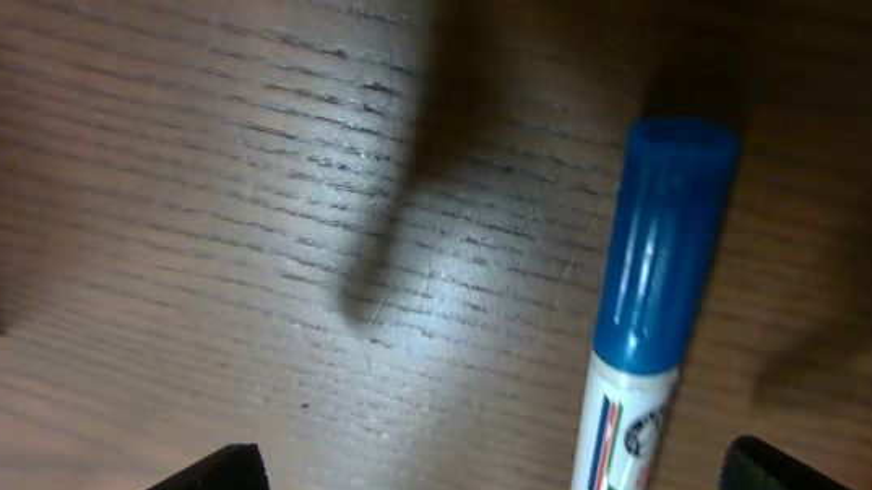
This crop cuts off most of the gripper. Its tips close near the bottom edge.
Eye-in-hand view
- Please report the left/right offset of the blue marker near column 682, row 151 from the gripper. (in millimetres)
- 25 millimetres to the right
